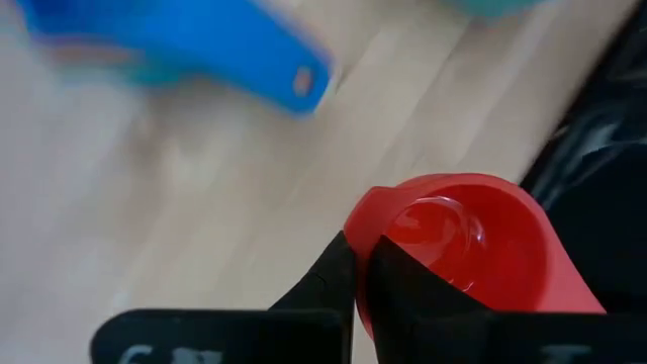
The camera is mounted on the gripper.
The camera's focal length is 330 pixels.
Tell which is farther away: point x=534, y=207 or the red measuring cup at x=475, y=243.
The red measuring cup at x=475, y=243.
Camera-to-point x=70, y=58 range?
Around 17.9 cm.
What depth would a depth sensor at the camera report for point x=128, y=308?
Around 19.8 cm.
Does point x=136, y=220 fall at a range of less than 30 cm from the camera? Return a boolean.
True
Please report the distance between the lens and point x=630, y=56.
Around 22.1 cm.
